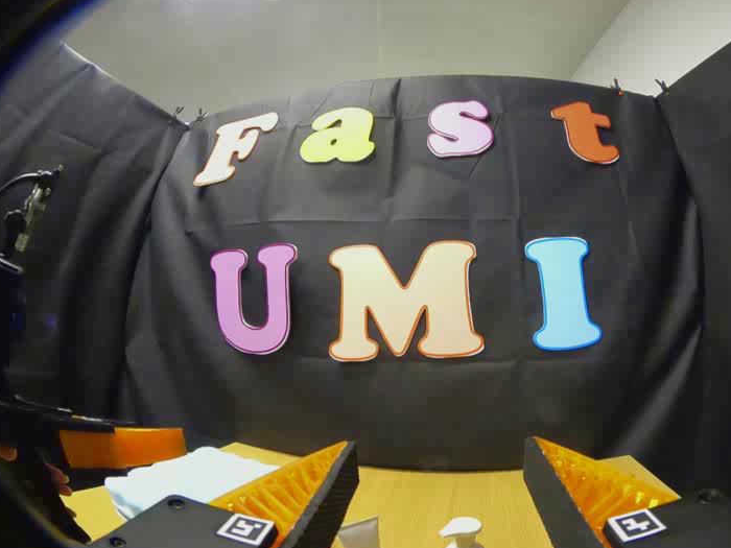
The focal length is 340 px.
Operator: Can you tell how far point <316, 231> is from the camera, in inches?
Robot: 36.0 inches
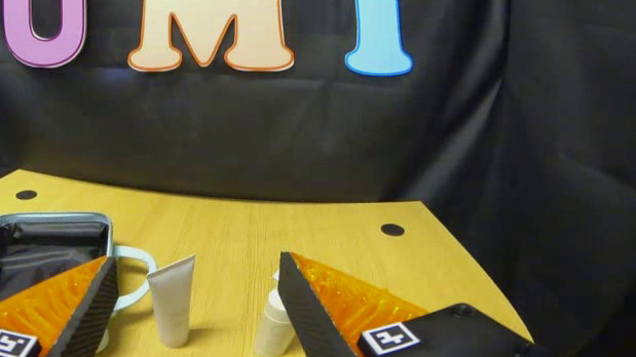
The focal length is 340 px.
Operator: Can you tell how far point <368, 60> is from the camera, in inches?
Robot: 28.5 inches
